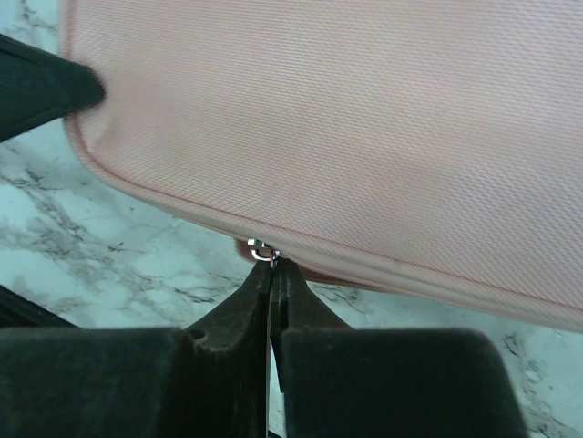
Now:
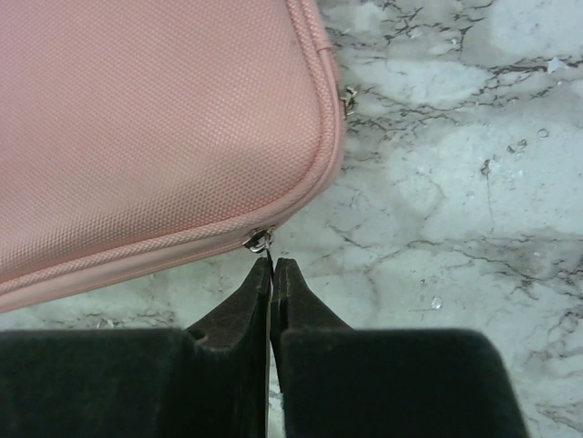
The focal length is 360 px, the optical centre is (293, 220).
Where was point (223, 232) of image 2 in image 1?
moved
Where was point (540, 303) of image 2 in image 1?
out of view
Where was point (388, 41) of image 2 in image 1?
out of view
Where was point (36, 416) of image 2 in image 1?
on the gripper
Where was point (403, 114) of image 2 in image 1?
out of view
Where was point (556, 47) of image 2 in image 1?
out of view
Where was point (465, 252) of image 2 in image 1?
out of view
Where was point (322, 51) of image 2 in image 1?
out of view
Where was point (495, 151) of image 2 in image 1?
out of view
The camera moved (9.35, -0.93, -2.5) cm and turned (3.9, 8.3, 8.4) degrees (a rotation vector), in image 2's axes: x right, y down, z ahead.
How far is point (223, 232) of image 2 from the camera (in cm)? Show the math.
In image 1: it moved, so can't triangulate
Depth by eye ≈ 12.4 cm
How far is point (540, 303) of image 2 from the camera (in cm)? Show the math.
In image 1: out of view, so can't triangulate
Depth by eye ≈ 20.9 cm
